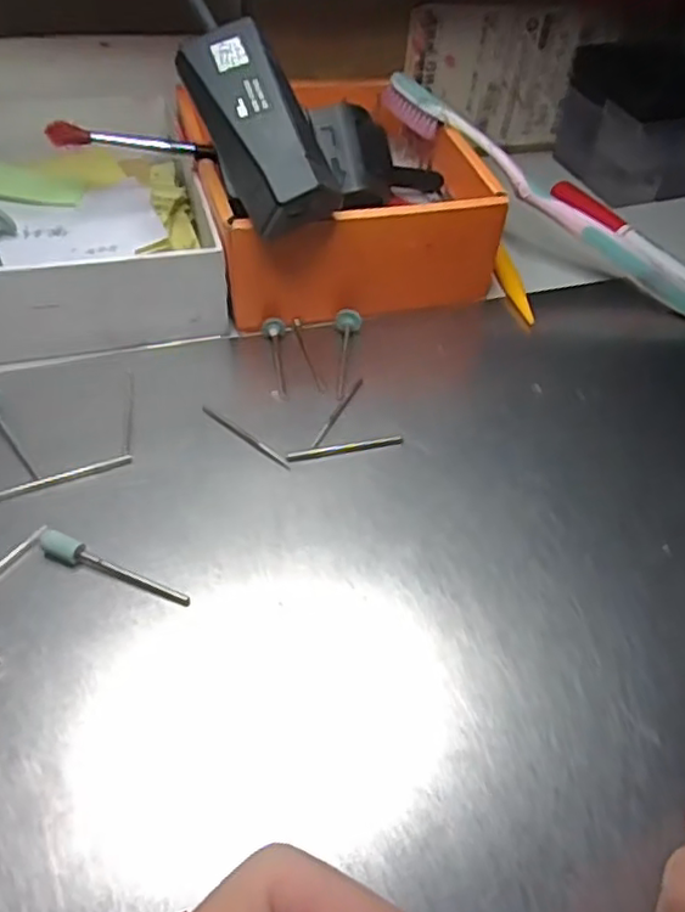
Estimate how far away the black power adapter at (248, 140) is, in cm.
25.2
